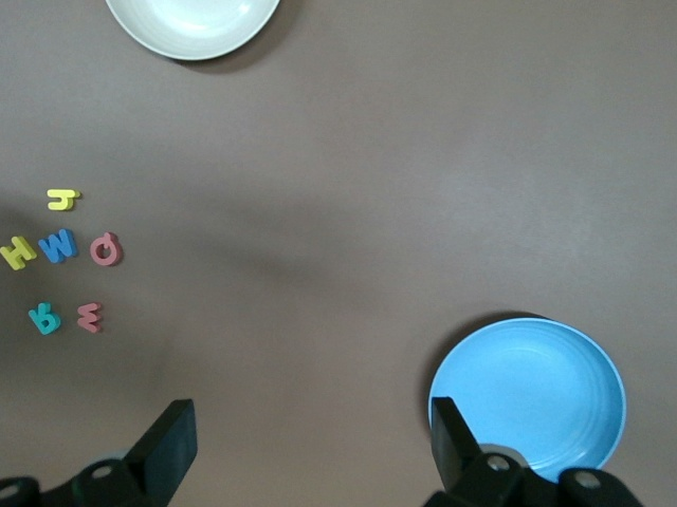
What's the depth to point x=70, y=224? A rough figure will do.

47cm.

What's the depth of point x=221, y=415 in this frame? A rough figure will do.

The camera is 48cm from point x=221, y=415.

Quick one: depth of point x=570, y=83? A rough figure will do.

Depth: 40cm.

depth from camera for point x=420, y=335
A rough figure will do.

Depth: 45cm.

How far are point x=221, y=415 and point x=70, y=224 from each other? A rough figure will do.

29cm or so.

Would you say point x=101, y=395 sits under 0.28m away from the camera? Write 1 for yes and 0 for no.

0

